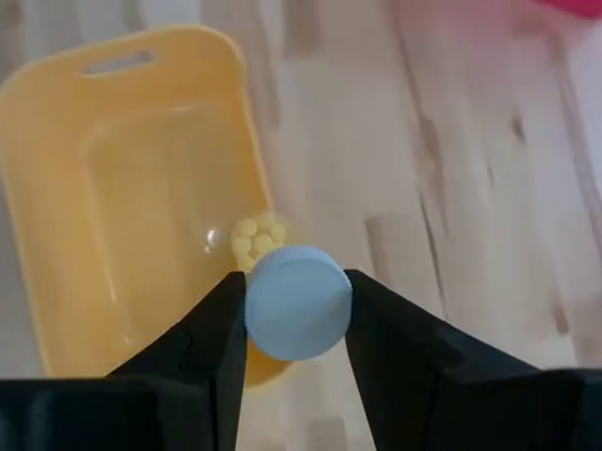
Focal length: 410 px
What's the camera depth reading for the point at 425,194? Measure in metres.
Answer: ~0.308 m
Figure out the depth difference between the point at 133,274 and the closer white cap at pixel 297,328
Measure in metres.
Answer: ~0.187 m
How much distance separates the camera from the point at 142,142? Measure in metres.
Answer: ~0.288 m
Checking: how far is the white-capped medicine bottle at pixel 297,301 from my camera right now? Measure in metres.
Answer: ~0.096 m
